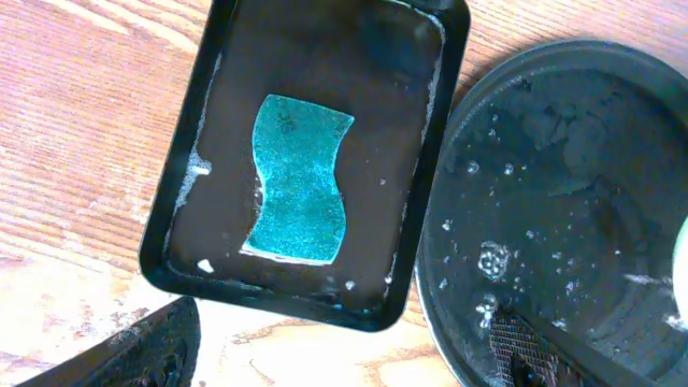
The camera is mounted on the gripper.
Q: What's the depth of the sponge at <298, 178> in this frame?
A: 0.276 m
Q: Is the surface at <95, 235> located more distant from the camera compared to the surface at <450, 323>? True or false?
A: false
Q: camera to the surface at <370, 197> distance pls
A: 0.291 m
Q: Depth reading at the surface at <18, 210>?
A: 0.249 m
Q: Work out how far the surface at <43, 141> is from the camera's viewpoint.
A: 0.253 m
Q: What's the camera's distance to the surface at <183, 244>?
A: 0.263 m
